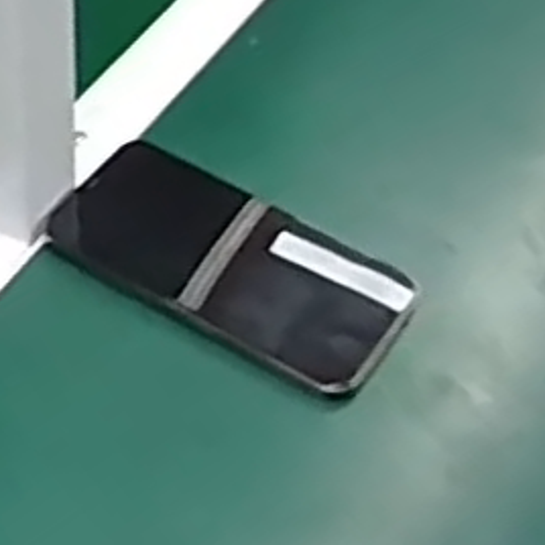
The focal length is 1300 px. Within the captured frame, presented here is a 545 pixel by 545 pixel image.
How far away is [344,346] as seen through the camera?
1.775 ft

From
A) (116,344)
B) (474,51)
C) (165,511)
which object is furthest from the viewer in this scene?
(474,51)

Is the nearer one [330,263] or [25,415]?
[25,415]

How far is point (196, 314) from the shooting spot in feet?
1.785

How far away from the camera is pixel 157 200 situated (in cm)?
58.4

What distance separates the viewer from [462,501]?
0.510 metres

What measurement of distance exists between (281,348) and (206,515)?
8.2cm

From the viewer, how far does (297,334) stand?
21.32 inches

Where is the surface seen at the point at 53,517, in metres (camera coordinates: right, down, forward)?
(-0.081, 0.091, 0.480)

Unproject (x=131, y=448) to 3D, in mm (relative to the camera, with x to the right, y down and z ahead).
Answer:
(-55, 68, 503)

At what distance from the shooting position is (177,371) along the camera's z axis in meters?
0.529

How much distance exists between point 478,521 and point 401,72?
0.831 ft

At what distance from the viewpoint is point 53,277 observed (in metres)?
0.567

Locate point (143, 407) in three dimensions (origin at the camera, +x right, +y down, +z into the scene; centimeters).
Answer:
(-5.2, 5.4, 51.7)

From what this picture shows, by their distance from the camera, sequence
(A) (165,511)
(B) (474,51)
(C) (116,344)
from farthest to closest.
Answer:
(B) (474,51) → (C) (116,344) → (A) (165,511)

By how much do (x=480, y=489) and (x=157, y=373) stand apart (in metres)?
0.137

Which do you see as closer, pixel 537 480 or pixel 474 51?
pixel 537 480

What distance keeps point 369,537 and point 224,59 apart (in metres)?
0.283

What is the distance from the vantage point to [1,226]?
0.562 metres

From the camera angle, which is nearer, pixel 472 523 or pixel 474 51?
pixel 472 523

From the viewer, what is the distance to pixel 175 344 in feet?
1.765

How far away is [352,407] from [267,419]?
0.036 m
